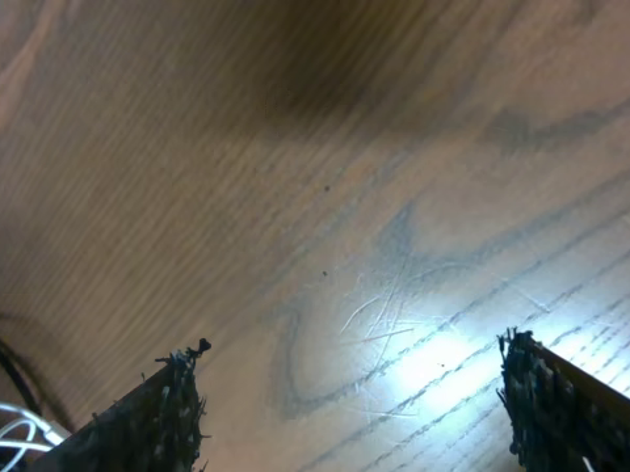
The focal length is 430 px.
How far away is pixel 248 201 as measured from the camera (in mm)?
208

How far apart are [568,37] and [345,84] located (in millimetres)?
91

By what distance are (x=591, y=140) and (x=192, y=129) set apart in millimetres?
177

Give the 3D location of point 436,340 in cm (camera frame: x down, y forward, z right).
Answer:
(4.9, 19.9, 5.8)

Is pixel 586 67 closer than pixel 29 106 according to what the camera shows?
Yes

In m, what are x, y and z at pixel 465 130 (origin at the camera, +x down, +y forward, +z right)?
(-0.045, 0.177, 0.064)

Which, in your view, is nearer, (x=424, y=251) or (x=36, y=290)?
(x=424, y=251)

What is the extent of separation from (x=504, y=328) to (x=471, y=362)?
0.02 m

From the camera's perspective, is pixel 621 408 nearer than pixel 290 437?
Yes

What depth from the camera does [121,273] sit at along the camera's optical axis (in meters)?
0.23

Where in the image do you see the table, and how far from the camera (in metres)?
(378, 197), 0.192 metres

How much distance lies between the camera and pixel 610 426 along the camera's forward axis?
59 mm

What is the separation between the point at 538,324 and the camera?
0.19 m

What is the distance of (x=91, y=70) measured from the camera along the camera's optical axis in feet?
0.71

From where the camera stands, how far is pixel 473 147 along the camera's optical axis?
178 mm

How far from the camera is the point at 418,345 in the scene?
20.1 centimetres

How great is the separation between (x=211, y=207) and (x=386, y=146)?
0.296ft

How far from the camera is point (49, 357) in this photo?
25.8 cm
